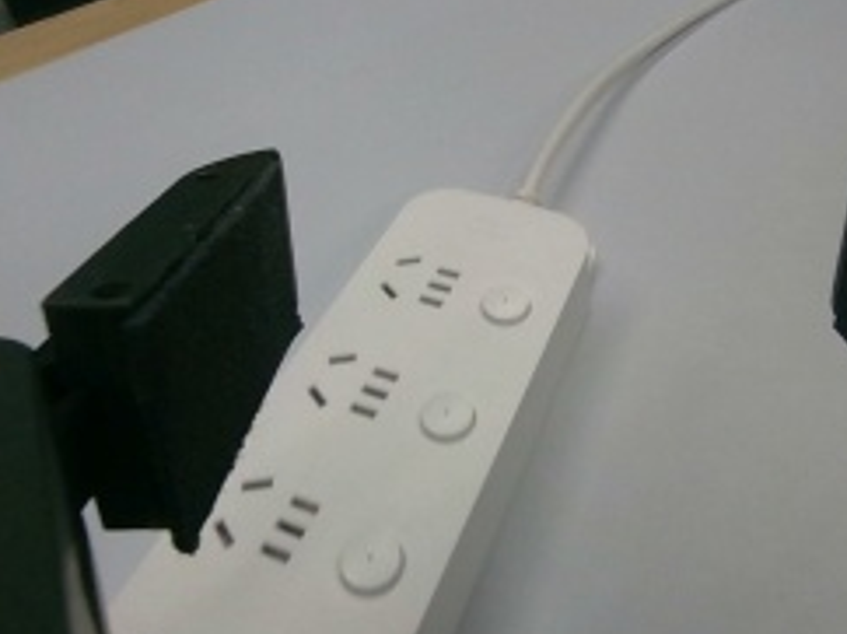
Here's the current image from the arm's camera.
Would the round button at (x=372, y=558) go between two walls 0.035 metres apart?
yes
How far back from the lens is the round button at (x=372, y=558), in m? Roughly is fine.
0.18 metres or so.
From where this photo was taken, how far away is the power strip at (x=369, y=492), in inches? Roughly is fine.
Maybe 8 inches.
